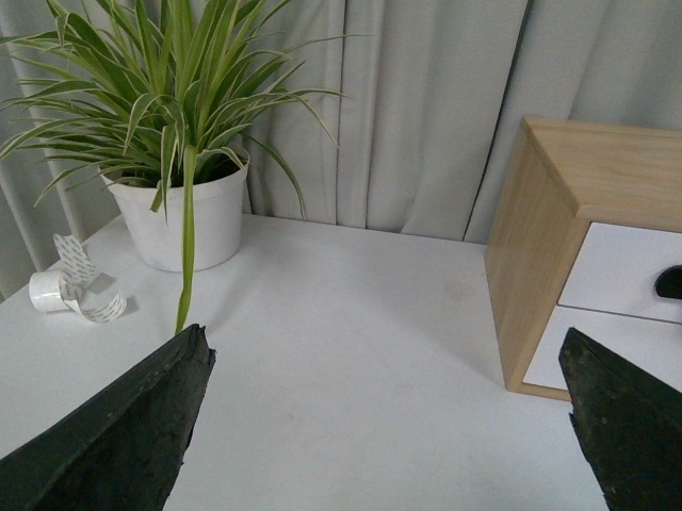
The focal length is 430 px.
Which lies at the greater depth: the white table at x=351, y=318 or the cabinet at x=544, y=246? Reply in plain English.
As for the white table at x=351, y=318 and the cabinet at x=544, y=246, the farther away is the white table.
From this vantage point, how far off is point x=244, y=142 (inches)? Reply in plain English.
The distance between the lens and point x=244, y=142 is 25.1 in.
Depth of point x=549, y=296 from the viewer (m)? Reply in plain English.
From where the picture was taken, point x=549, y=296 is about 0.355 m away.
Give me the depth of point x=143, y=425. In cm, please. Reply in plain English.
Point x=143, y=425 appears at a camera distance of 7.2 cm.
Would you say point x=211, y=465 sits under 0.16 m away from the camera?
No
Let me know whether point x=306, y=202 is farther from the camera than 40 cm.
Yes
